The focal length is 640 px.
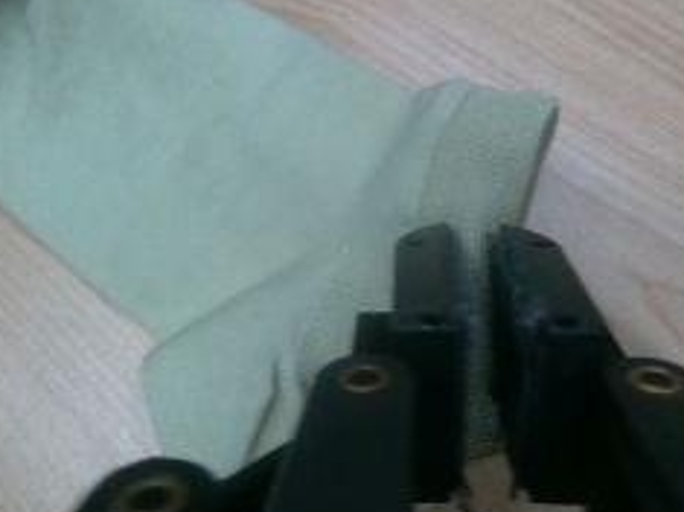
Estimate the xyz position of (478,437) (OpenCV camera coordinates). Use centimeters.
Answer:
(1.9, 2.6, 8.7)

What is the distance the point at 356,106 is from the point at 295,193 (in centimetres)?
2.8

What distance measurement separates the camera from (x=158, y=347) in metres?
0.133

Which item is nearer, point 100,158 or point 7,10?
point 100,158

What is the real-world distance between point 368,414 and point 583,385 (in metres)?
0.027

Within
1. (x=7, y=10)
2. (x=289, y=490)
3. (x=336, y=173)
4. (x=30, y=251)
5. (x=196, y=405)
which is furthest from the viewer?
(x=7, y=10)

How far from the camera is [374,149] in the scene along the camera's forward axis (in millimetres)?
141

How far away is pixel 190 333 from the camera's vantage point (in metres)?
0.128

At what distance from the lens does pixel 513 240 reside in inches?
3.61

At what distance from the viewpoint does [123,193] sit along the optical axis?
0.154 meters

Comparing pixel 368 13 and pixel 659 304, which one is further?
pixel 368 13

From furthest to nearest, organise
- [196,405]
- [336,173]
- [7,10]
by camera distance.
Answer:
[7,10] → [336,173] → [196,405]

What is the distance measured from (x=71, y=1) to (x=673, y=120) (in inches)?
6.28

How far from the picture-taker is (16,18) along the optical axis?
0.182 meters

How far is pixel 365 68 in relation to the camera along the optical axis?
160 millimetres

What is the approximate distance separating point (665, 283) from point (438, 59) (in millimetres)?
79

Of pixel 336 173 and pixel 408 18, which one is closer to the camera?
pixel 336 173

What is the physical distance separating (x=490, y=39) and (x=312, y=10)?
0.163ft

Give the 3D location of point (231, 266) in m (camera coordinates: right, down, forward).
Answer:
(-0.022, 0.002, 0.135)

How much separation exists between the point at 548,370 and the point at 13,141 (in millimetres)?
154

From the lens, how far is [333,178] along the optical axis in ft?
0.455

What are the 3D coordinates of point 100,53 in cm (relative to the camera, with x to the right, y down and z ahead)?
(-6.3, -5.3, 17.3)

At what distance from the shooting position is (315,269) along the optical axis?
126 millimetres
